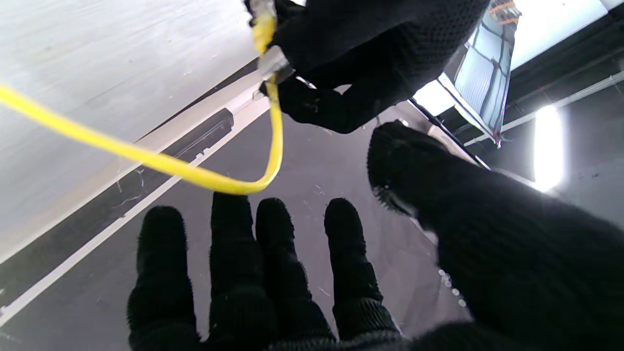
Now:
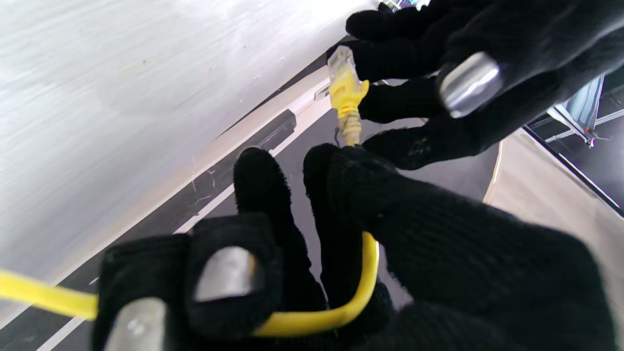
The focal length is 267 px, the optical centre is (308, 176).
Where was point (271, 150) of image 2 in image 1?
[207, 149]
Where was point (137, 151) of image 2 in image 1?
[45, 146]
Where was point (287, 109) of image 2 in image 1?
[224, 108]
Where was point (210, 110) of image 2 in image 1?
[135, 105]
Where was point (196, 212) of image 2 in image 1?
[122, 214]
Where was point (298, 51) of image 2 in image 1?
[232, 50]
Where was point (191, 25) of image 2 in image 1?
[104, 14]
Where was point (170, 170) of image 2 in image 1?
[90, 169]
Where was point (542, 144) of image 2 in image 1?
[459, 144]
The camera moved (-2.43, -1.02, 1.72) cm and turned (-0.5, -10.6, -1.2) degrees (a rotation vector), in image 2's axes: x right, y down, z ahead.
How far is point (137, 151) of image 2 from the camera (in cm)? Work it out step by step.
Same point in image 1: (45, 146)
Lens distortion: small
Without the rotation = (45, 146) rotated by (0.5, 10.6, 1.2) degrees = (129, 144)
Shift in x = 129 - 137 = -8 px, too small to triangulate
Depth ≈ 29.6 cm
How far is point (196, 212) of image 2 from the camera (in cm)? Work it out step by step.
Same point in image 1: (122, 214)
Lens distortion: small
Without the rotation = (122, 214) rotated by (0.5, 10.6, 1.2) degrees = (187, 205)
Shift in x = 187 - 196 = -9 px, too small to triangulate
Depth ≈ 44.5 cm
